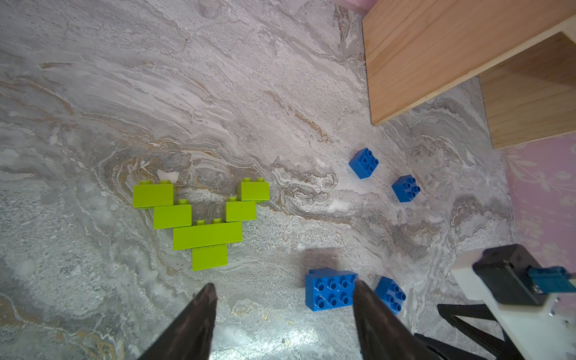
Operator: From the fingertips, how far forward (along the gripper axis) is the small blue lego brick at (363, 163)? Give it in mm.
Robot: 215 mm
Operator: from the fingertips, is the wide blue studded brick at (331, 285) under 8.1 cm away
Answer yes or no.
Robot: no
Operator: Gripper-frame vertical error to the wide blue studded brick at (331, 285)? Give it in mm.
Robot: 120 mm down
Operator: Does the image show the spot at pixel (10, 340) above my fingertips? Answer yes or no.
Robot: no
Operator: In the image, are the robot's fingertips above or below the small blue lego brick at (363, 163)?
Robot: below
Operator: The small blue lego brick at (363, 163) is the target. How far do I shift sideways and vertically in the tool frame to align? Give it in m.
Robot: 0.115 m right; 0.031 m down
